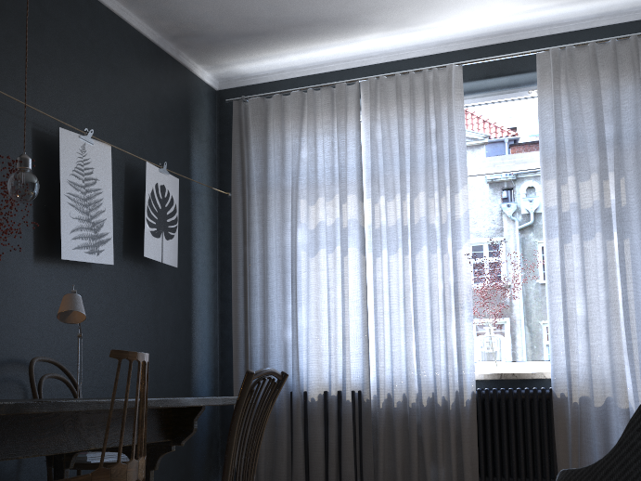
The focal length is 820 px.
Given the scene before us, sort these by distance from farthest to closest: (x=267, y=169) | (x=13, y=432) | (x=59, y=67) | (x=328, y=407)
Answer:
(x=267, y=169)
(x=328, y=407)
(x=59, y=67)
(x=13, y=432)

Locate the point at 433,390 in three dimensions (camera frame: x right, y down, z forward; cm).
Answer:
(69, 92, 506)

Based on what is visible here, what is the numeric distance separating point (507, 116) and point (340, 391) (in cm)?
212

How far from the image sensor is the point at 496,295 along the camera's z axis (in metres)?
5.42

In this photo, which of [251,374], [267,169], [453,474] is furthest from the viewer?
[267,169]

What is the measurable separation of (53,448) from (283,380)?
2.67 feet

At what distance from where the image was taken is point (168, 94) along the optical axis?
17.6ft

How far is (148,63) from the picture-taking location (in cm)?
516

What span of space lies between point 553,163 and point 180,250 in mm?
2375

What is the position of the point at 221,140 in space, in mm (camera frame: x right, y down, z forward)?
(-725, -725, 6015)

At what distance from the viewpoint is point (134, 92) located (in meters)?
4.97

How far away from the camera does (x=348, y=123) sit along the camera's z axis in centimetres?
556

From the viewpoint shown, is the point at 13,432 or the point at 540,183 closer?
the point at 13,432

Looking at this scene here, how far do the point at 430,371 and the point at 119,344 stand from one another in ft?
6.24

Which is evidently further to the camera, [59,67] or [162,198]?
[162,198]

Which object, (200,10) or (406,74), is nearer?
(200,10)

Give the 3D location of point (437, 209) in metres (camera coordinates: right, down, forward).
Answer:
(0.73, -0.19, 5.23)

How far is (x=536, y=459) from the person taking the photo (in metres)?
4.82

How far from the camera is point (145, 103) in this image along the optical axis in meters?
5.07

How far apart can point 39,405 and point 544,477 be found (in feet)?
12.0

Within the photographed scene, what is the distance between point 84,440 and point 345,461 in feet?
9.41

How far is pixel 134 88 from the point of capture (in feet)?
16.3

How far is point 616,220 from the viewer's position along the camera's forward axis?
4.85 m
